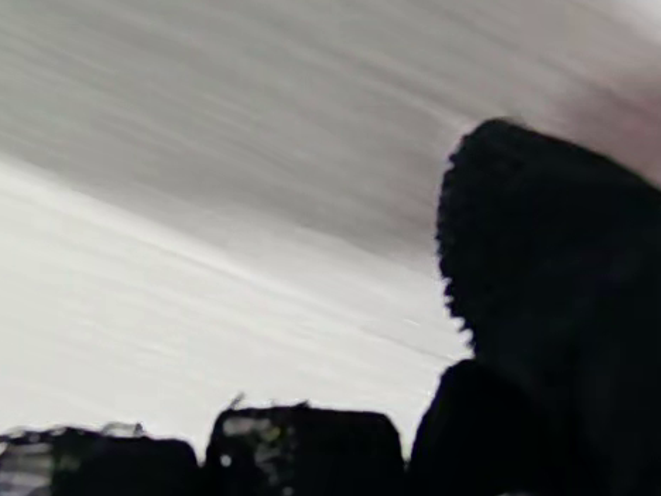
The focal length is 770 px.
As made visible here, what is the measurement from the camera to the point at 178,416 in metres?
0.19

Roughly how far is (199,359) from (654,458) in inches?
4.49

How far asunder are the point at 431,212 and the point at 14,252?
76 millimetres

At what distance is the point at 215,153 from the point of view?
114 mm

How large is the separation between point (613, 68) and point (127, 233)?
79 mm

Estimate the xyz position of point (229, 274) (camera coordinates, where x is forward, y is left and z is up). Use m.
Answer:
(0.137, 0.018, -0.005)

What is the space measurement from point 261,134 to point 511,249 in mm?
40

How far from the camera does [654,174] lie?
0.11 metres

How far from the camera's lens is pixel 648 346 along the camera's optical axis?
0.07 m

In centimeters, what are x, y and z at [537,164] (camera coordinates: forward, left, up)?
(9.3, -2.4, 0.9)

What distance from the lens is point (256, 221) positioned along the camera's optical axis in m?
0.12

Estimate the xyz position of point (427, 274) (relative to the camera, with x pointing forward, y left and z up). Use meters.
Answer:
(0.131, -0.016, -0.005)

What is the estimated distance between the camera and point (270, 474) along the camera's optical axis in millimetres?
83

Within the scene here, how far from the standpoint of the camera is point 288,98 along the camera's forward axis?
0.345 ft

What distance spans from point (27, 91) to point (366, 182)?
50 millimetres

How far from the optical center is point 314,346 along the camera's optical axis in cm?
15.3

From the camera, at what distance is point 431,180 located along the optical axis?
11.4 centimetres

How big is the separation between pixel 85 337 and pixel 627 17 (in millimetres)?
118
